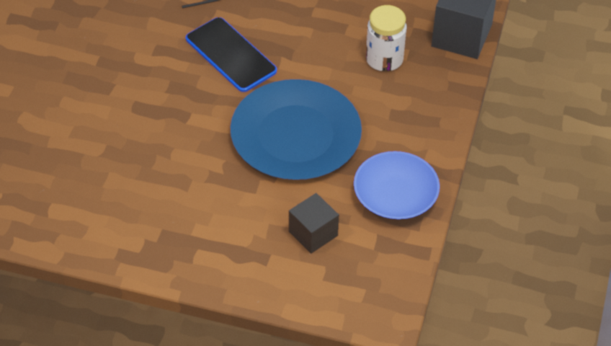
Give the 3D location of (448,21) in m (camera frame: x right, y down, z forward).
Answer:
(0.225, -0.239, 2.367)

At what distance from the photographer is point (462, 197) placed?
128.28 inches

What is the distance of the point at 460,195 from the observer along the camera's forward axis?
3.262m

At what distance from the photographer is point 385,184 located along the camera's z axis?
2.241 m

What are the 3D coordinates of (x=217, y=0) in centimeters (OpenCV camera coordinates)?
(-14.4, -28.5, 247.9)

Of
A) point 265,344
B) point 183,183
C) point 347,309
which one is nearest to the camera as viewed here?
point 347,309

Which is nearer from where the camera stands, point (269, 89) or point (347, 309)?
point (347, 309)

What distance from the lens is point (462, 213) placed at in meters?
3.231

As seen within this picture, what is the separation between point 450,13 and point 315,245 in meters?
0.456

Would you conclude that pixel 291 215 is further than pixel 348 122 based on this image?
No

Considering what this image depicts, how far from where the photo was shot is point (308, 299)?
2116 mm

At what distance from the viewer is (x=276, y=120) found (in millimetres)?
2317

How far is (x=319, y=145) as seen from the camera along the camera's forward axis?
90.04 inches

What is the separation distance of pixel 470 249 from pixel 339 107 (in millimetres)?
936

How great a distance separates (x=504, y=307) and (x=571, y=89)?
2.089ft

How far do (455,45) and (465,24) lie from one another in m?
0.053

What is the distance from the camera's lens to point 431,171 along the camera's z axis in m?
2.230
